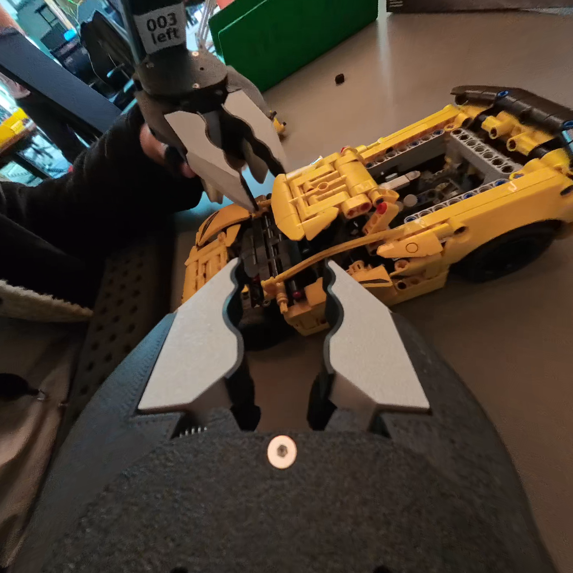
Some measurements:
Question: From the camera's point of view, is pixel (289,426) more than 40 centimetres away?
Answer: no

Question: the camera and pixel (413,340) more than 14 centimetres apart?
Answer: no

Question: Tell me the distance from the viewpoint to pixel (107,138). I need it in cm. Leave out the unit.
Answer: 25.8

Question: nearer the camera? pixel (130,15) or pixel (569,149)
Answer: pixel (569,149)

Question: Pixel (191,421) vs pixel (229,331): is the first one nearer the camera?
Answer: yes

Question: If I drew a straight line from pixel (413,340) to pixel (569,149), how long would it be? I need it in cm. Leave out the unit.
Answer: 13.0

